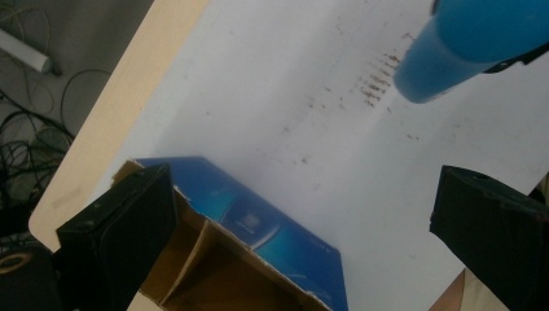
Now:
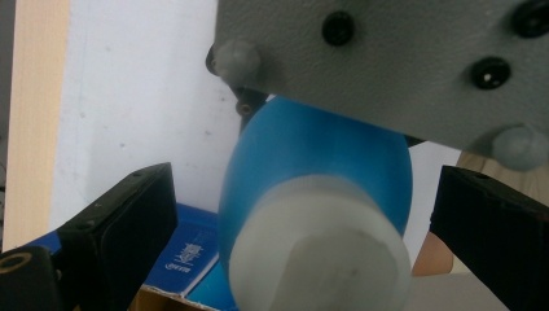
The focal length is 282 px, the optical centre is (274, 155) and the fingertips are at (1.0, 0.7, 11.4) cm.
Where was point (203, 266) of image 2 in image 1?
[265, 233]
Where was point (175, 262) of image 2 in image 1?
[242, 222]
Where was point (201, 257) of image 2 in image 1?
[260, 227]
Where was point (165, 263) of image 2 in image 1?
[234, 220]
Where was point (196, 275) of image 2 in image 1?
[259, 238]
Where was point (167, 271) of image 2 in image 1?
[237, 226]
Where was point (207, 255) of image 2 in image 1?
[267, 227]
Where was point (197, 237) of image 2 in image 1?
[254, 212]
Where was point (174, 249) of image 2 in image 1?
[239, 213]
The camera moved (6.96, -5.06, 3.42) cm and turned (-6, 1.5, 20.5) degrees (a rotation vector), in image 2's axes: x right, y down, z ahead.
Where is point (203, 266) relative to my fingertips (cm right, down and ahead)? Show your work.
Same point in image 1: (265, 233)
Lens distortion: small
With the camera's turn undone = (265, 233) rotated by (6, -1.5, -20.5) degrees = (280, 202)
Disparity in x = 280 - 203 = 77 px
Pixels from centre = 280 - 274 = 6 px
Depth = (focal length · move right - pixels from centre · move ahead) / disparity = (282 · 6.96 - 6 · 3.42) / 77 = (1962.72 - 20.52) / 77 = 1942.2 / 77 = 25.2 cm
Right of the camera = (x - centre x) · depth / focal length = (203 - 274) · 25.2 / 282 = -6.3 cm
Down from the camera = (y - centre y) · depth / focal length = (266 - 155) · 25.2 / 282 = 9.9 cm
Offset = (right, down, depth) - fingertips = (-6.3, 9.9, 25.2) - (1.0, 0.7, 11.4) = (-7.3, 9.2, 13.8) cm
If I closed now, would that point be between the fingertips? no
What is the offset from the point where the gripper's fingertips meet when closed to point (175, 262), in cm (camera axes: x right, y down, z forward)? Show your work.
Same point in image 1: (242, 222)
Lens distortion: small
With the camera's turn undone = (242, 222) rotated by (6, -1.5, -20.5) degrees = (255, 200)
Disparity in x = 255 - 175 = 80 px
Pixels from centre = 255 - 274 = -19 px
Depth = (focal length · move right - pixels from centre · move ahead) / disparity = (282 · 6.96 - (-19) · 3.42) / 80 = (1962.72 - (-64.98)) / 80 = 2027.7 / 80 = 25.3 cm
Right of the camera ≈ -9.0 cm
Down from the camera ≈ 9.6 cm
Offset = (right, down, depth) - fingertips = (-9.0, 9.6, 25.3) - (1.0, 0.7, 11.4) = (-10.0, 8.9, 13.9) cm
If I closed now, would that point be between the fingertips? no
